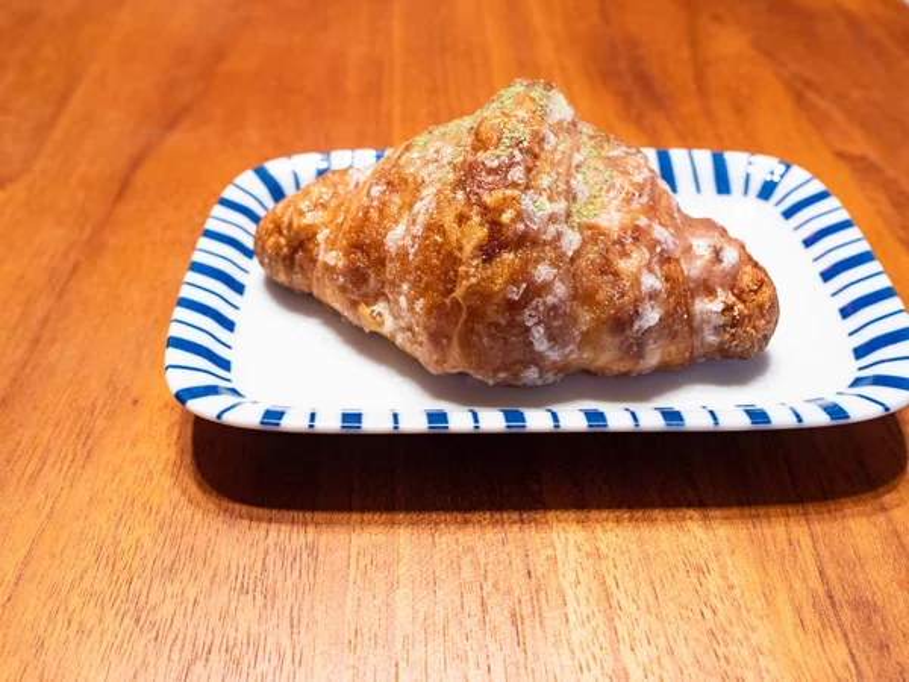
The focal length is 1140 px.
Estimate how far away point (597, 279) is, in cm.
30.5
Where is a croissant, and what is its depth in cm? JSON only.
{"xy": [523, 253], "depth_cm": 29.7}
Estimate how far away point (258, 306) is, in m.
0.35
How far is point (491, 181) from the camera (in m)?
0.30
